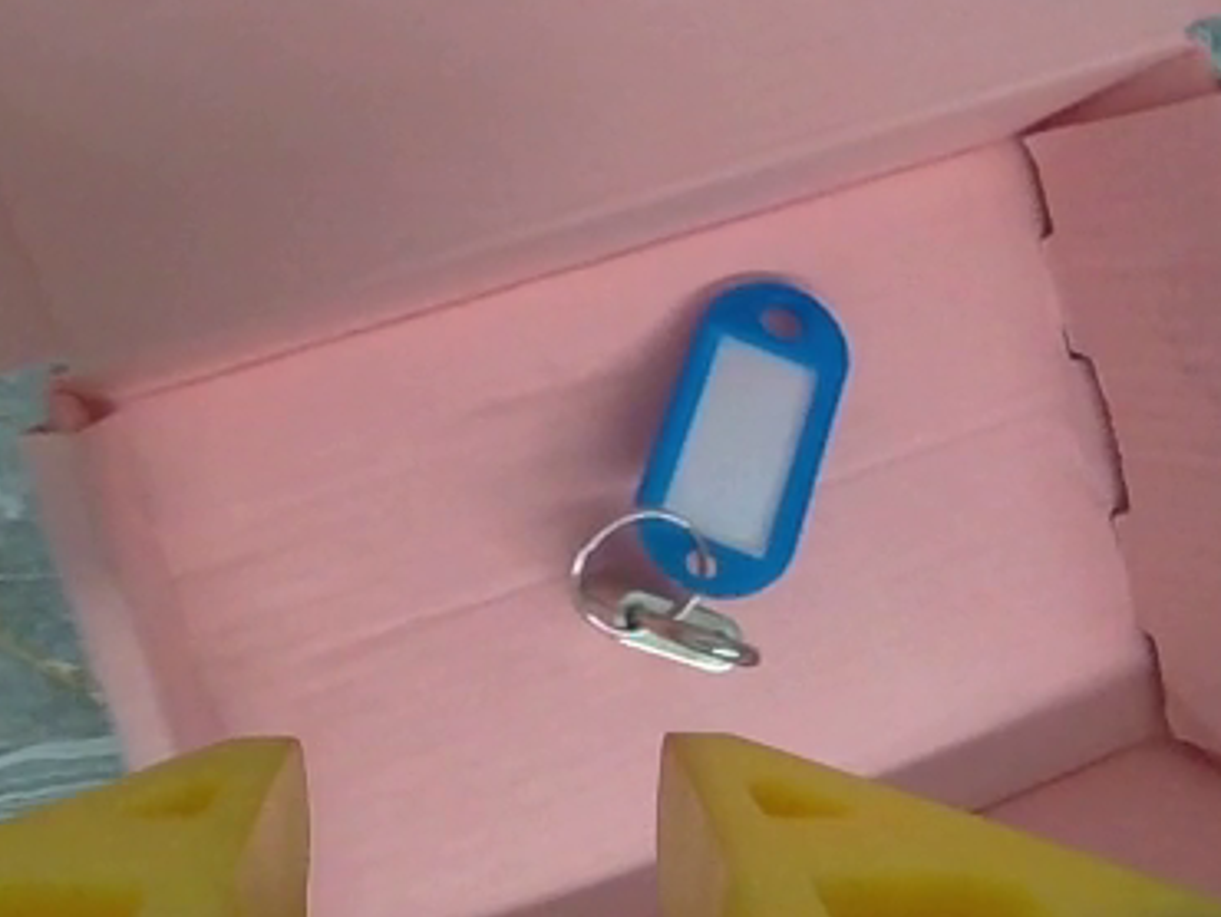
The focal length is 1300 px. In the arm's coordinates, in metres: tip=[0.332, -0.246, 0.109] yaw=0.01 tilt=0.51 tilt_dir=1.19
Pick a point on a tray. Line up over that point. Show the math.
Tray: pixel (480, 757)
Going straight down, the gripper lands at: (346, 590)
Gap right in the image ≈ 0.019 m
Gap up in the image ≈ -0.024 m
Image right, in the arm's axes = (cos(yaw), sin(yaw)) = (cos(0.01), sin(0.01)) = (1.000, 0.010)
Image up, in the arm's axes = (-sin(yaw), cos(yaw)) = (-0.010, 1.000)
Move = gap right × image right + gap up × image up = 0.019 × (1.000, 0.010) + (-0.024) × (-0.010, 1.000) = (0.019, -0.024) m
Goal = tip + move = (0.332, -0.246) + (0.019, -0.024) = (0.351, -0.270) m
Distance to move = √(0.019² + (-0.024)²) = 0.031 m
Lined up to begin with (within 0.02 m)? 0.031 ≥ 0.02, so no
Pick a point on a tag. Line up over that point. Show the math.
Tag: pixel (744, 440)
Going straight down, the gripper lands at: (346, 590)
Gap right in the image ≈ 0.053 m
Gap up in the image ≈ 0.021 m
Image right, in the arm's axes = (cos(yaw), sin(yaw)) = (cos(0.01), sin(0.01)) = (1.000, 0.010)
Image up, in the arm's axes = (-sin(yaw), cos(yaw)) = (-0.010, 1.000)
Move = gap right × image right + gap up × image up = 0.053 × (1.000, 0.010) + 0.021 × (-0.010, 1.000) = (0.053, 0.022) m
Goal = tip + move = (0.332, -0.246) + (0.053, 0.022) = (0.385, -0.224) m
Distance to move = √(0.053² + 0.022²) = 0.057 m
Lined up to begin with (within 0.02 m)? 0.057 ≥ 0.02, so no
